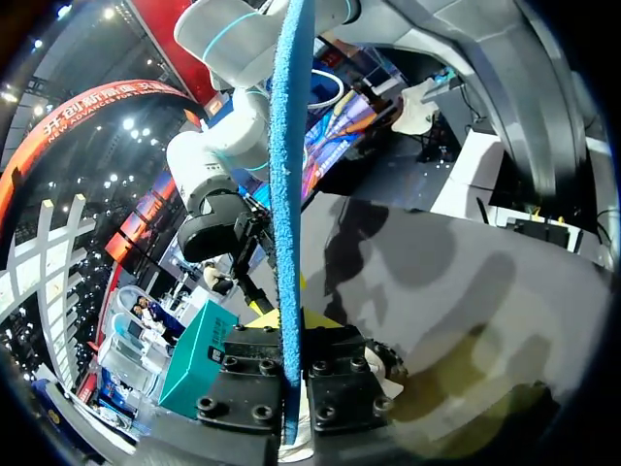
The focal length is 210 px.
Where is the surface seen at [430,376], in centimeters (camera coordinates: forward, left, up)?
(16.1, -14.8, -16.8)

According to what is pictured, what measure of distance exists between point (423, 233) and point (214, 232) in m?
0.333

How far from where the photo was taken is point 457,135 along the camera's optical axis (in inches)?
29.53

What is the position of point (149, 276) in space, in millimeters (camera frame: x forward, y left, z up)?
(4524, 4343, -1237)

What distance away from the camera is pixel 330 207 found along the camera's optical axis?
0.745 metres

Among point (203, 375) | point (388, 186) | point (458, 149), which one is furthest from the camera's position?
point (388, 186)

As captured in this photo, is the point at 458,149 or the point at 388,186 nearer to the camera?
the point at 458,149

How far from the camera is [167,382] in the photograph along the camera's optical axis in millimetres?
445

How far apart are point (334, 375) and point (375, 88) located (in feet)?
15.598

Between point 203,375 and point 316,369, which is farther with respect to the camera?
point 203,375

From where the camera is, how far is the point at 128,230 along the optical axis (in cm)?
425.4

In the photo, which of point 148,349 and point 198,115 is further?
point 198,115

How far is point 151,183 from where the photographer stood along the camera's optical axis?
4468 millimetres

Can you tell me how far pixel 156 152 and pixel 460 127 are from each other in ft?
21.041

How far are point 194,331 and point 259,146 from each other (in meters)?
0.746

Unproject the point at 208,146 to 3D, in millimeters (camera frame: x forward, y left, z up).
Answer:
(324, 175, 158)

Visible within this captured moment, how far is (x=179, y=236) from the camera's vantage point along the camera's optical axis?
22.4 cm

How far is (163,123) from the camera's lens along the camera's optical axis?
3.901 m

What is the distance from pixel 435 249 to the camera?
28.0 centimetres

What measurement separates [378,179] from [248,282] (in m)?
2.284

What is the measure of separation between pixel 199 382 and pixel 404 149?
2.780m

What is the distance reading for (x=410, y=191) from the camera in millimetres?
1627

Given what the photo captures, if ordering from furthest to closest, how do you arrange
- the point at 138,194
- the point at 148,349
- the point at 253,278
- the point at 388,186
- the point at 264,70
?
the point at 138,194 > the point at 148,349 > the point at 388,186 > the point at 253,278 > the point at 264,70
